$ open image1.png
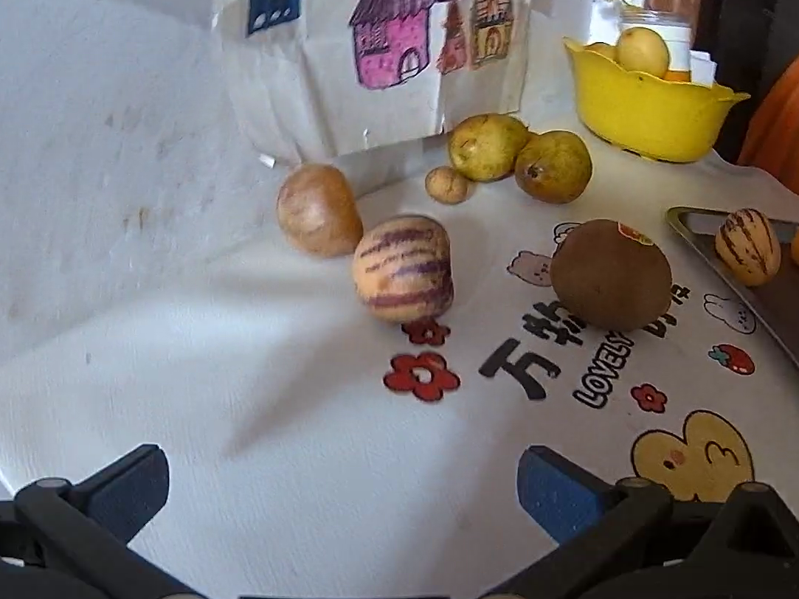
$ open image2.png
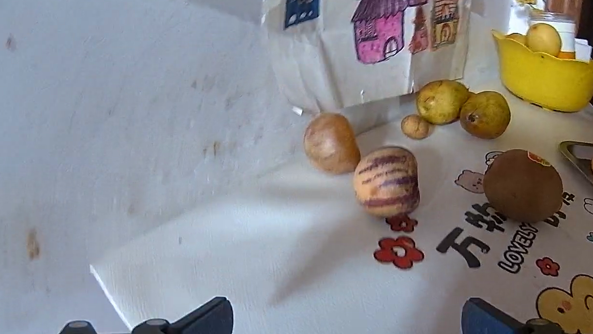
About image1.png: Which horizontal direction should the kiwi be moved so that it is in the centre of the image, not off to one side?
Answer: left
